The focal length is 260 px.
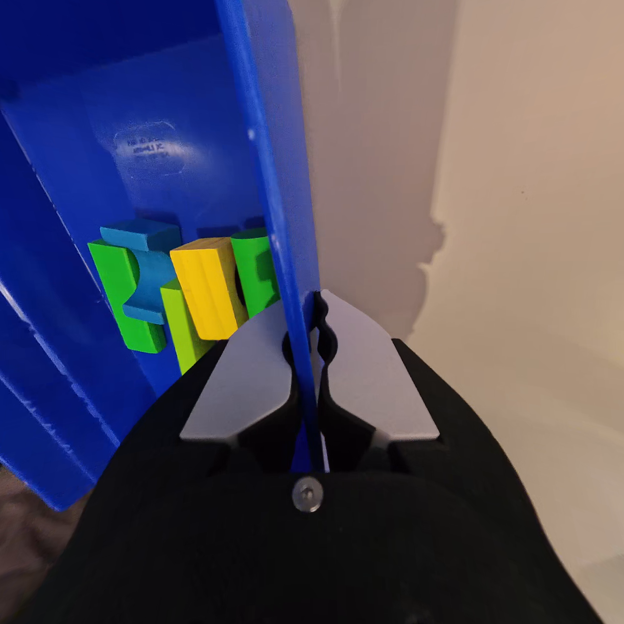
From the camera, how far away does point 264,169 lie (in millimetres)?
63

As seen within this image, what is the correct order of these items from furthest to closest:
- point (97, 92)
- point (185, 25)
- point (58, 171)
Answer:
point (58, 171), point (97, 92), point (185, 25)

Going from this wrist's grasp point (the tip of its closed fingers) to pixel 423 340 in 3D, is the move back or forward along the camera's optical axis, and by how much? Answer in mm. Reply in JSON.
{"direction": "forward", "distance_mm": 35}

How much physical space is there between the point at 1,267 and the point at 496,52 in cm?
28.4

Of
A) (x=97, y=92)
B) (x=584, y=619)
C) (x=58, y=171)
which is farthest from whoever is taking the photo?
(x=58, y=171)

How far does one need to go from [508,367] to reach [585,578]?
298 millimetres

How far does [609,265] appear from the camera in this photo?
0.448 feet

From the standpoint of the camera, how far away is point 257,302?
146 mm

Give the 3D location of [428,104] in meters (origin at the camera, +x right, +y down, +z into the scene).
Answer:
(0.054, -0.096, 0.121)

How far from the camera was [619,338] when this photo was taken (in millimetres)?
153

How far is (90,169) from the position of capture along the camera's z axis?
0.17 metres

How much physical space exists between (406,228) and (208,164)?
119 millimetres

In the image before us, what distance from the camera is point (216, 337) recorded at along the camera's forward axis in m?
0.16

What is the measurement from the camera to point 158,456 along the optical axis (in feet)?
0.20

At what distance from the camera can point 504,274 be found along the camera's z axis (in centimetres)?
14.9

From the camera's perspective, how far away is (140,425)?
0.07m

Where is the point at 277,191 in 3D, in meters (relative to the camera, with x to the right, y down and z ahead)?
(-0.009, -0.030, 0.066)

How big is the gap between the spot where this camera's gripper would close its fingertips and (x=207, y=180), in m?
0.09

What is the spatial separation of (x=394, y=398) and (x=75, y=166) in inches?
8.95

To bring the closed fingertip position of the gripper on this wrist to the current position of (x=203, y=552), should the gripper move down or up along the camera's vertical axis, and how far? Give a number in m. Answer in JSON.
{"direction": "down", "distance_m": 0.046}

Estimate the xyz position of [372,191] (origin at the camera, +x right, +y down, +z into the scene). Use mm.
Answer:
(33, -66, 143)

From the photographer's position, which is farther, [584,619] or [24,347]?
[24,347]

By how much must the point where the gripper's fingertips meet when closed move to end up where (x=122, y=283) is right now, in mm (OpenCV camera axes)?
(-121, -12, 24)

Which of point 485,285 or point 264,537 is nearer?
point 264,537

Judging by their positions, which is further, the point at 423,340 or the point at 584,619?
the point at 423,340

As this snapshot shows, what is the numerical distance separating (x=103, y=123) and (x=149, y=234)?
0.07 metres

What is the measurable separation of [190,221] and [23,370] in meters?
0.15
